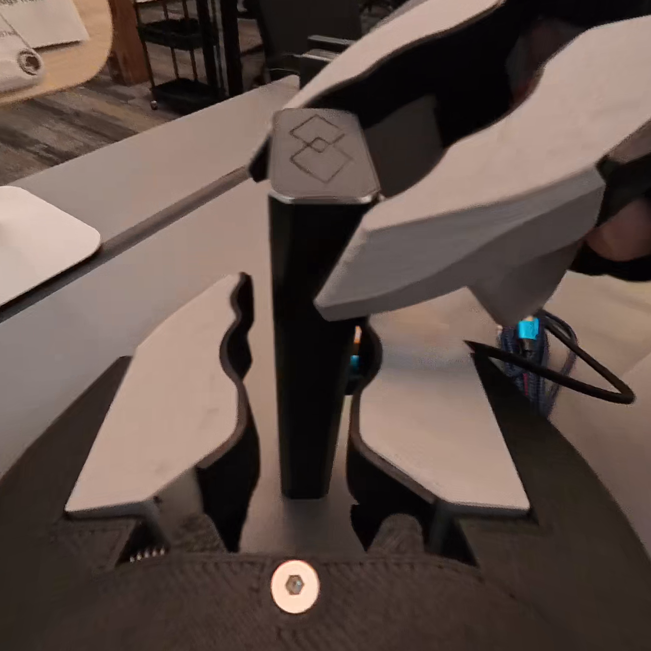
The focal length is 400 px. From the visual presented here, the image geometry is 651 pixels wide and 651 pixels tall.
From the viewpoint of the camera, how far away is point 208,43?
1.68m

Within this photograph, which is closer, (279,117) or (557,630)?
(557,630)

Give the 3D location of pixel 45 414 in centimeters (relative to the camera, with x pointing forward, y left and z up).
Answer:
(22.1, 15.8, -4.8)

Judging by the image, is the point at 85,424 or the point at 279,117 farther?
the point at 279,117

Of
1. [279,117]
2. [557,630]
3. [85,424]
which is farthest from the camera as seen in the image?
[279,117]

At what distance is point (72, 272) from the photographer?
302 mm

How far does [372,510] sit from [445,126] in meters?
0.12

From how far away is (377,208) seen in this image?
0.263ft

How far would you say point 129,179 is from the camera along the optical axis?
0.40 metres

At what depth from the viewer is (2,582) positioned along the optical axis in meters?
0.05

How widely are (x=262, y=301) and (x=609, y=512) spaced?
0.823 feet

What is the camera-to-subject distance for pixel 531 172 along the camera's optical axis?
0.233 feet

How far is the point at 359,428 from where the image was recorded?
3.01 inches

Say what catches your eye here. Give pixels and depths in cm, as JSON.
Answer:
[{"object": "black hub", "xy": [308, 346], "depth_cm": 11.5}, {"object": "blue plug", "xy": [528, 333], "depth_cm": 26.8}]

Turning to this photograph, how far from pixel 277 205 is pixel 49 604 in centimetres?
7.3

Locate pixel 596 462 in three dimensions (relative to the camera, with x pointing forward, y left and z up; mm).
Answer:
(229, -145, -72)

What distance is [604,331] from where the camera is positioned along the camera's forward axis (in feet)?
0.97

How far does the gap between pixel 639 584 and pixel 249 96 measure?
0.66 metres
